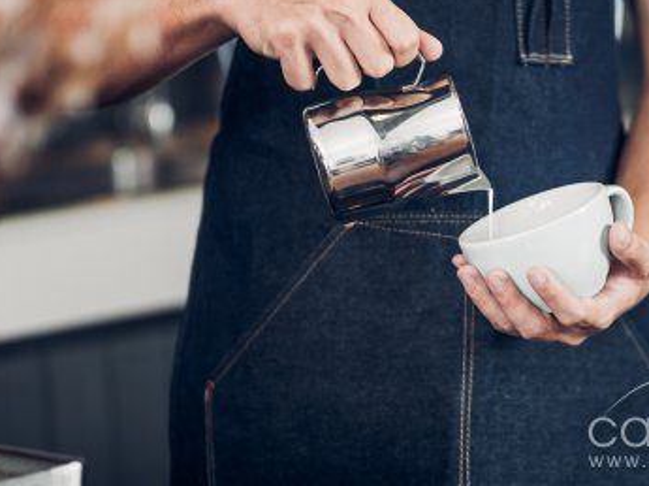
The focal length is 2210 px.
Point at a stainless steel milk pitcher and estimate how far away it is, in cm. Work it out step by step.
Position in the image: (394, 145)
Endpoints: (313, 155), (471, 138)
Apparent span = sqrt((471 - 313)^2 + (155 - 138)^2) = 159 px
True span ≈ 9.5 cm
Distance = focal length * true span / apparent span = 2210 * 9.5 / 159 = 132.0 cm
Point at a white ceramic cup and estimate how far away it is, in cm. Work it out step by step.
Position in the image: (552, 236)
Endpoints: (465, 257), (633, 217)
Apparent span = sqrt((633 - 465)^2 + (257 - 217)^2) = 173 px
True span ≈ 10.5 cm
Distance = focal length * true span / apparent span = 2210 * 10.5 / 173 = 134.1 cm
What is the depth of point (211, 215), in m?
1.529
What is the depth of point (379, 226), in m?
1.472
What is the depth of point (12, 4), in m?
0.849
